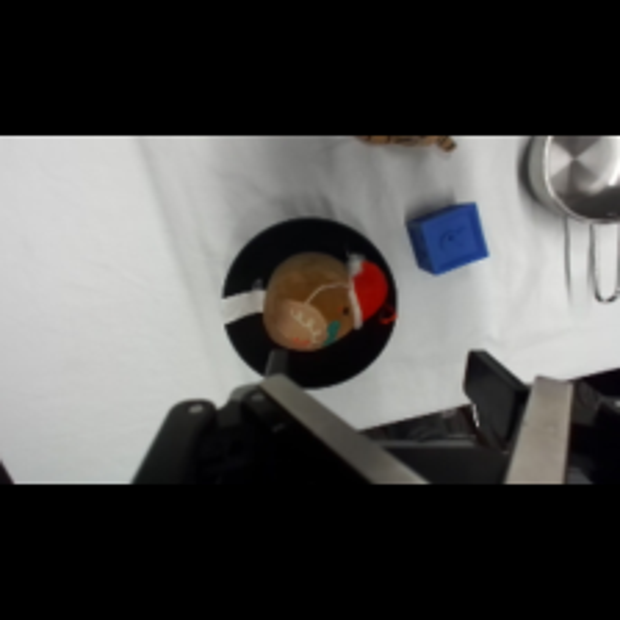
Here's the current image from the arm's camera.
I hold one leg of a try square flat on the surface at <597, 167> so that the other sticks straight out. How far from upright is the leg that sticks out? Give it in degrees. About 3 degrees.
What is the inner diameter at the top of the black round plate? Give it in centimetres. About 16.3 cm.
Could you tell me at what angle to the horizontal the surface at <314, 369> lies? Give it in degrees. About 61 degrees.
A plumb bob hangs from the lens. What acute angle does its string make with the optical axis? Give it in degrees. About 15 degrees.
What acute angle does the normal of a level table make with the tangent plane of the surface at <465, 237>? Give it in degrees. About 88 degrees.
